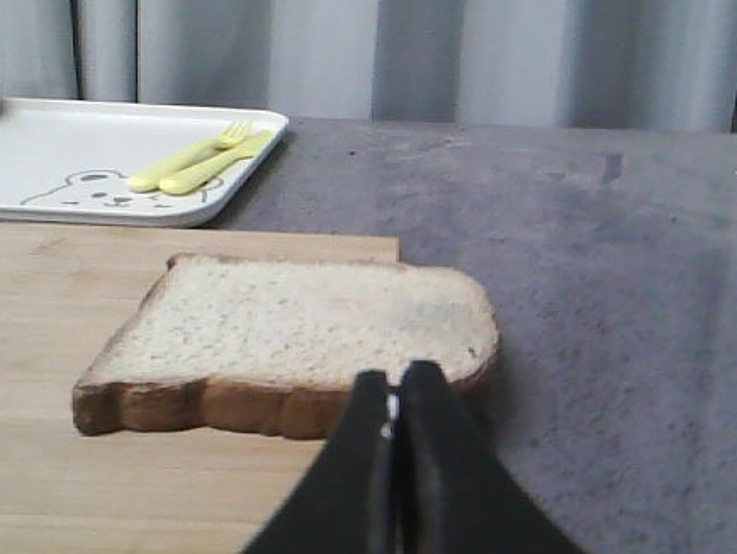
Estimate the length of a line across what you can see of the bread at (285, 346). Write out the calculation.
True span ≈ 13.4 cm
Endpoints: (108, 344), (495, 350)
Apparent span = √((495 − 108)² + (350 − 344)²) = 387 px
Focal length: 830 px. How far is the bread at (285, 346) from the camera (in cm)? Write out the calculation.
Distance = focal length × true span / apparent span = 830 × 13.4 / 387 = 28.7 cm
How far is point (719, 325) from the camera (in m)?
0.39
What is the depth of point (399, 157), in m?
0.65
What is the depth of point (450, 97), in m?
0.80
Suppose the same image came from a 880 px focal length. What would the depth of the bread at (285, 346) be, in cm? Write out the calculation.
Distance = focal length × true span / apparent span = 880 × 13.4 / 387 = 30.5 cm
